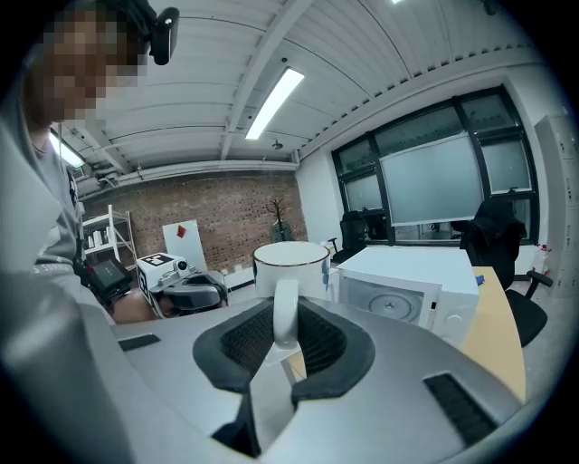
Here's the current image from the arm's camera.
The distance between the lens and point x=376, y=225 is 248.5cm.
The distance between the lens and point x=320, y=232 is 343.6cm.
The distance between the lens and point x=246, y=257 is 296.6cm.
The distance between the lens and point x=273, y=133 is 235.0cm.
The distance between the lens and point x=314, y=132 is 254.5cm.
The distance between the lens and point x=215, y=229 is 263.9cm.
